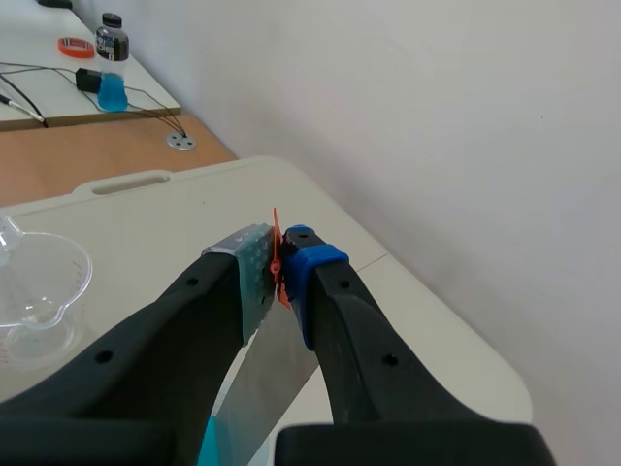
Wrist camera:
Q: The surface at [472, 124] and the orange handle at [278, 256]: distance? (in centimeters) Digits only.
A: 53.5
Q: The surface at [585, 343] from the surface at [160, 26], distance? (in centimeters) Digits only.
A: 121.4
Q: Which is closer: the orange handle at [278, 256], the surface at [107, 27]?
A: orange handle at [278, 256]
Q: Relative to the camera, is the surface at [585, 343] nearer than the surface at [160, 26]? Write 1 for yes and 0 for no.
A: 1
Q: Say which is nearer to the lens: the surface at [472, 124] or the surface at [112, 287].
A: surface at [112, 287]
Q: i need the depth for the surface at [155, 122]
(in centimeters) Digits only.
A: 98.4
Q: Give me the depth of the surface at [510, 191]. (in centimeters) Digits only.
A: 56.3
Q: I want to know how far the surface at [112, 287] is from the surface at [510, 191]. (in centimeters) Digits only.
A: 54.3
